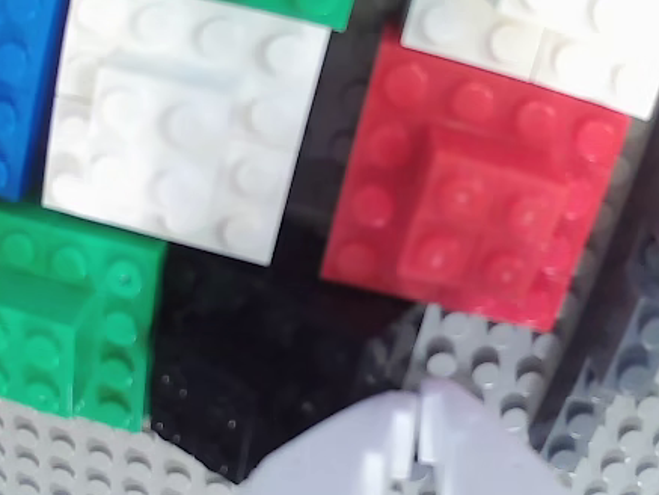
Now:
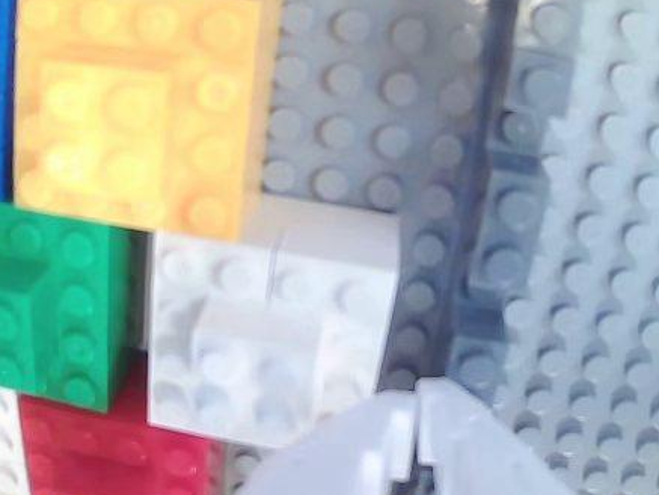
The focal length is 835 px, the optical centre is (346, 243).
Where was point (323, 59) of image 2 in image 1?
out of view
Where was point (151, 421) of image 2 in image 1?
[411, 41]
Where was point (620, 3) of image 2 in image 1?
out of view
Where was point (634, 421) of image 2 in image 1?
out of view
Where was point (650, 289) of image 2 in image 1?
out of view
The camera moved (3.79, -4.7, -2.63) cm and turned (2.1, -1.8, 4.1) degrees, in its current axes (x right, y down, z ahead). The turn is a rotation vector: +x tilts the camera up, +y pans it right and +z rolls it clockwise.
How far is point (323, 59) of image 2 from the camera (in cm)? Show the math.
Match in image 1: out of view, so can't triangulate
Depth by eye ≈ 11.6 cm
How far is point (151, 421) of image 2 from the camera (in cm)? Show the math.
Match in image 1: (411, 41)
Lens distortion: too large to triangulate
Depth by eye ≈ 11.9 cm
